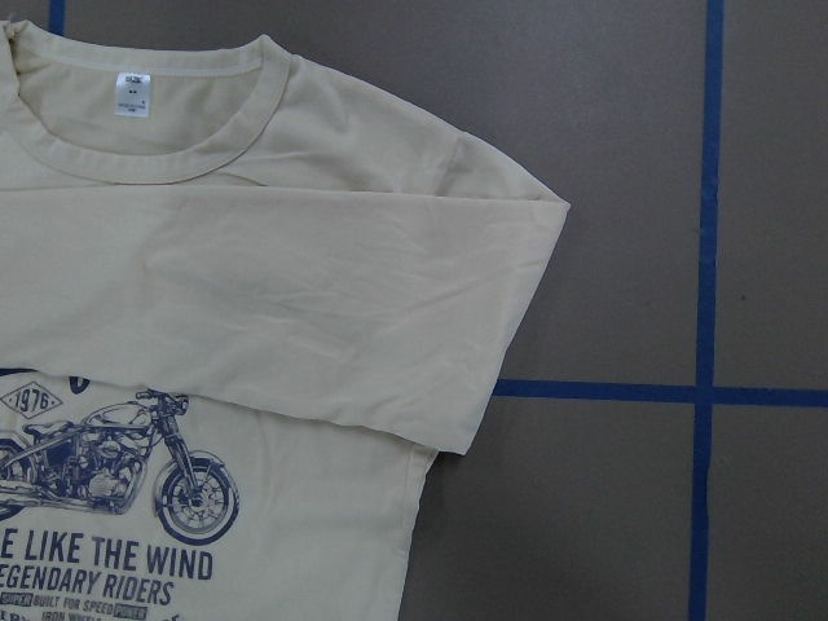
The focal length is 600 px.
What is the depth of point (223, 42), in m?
0.363
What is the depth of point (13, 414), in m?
0.358
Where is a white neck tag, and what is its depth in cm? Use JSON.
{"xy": [133, 91], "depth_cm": 36.4}
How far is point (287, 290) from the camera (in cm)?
35.3
